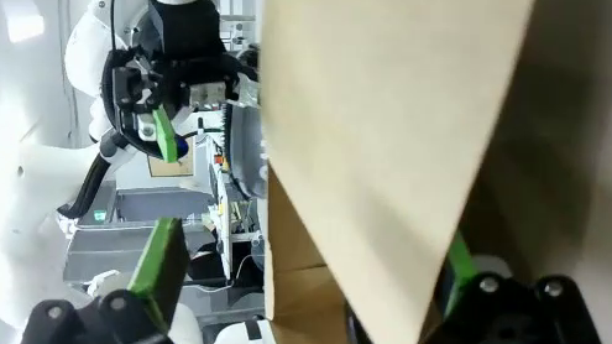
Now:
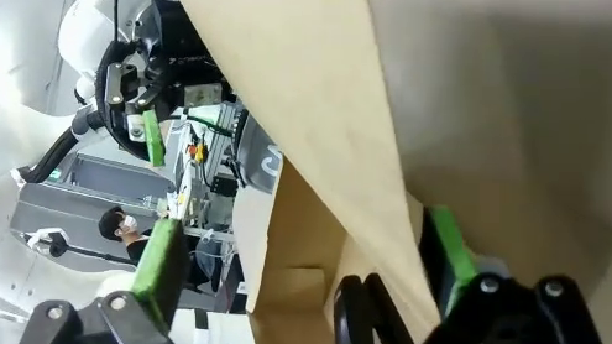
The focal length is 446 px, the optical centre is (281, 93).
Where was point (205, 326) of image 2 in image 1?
[259, 335]
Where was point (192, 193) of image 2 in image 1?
[229, 198]
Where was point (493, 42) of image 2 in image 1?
hidden
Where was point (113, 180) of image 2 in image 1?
[157, 206]
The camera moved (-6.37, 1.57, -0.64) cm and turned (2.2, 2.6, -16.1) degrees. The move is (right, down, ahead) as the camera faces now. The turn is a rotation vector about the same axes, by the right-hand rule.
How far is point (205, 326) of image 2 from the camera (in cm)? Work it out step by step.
Same point in image 1: (259, 335)
Lens distortion: too large to triangulate
Depth by eye ≈ 73.4 cm
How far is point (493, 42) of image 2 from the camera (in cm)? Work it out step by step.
Same point in image 1: hidden, so can't triangulate
Depth by eye ≈ 29.7 cm
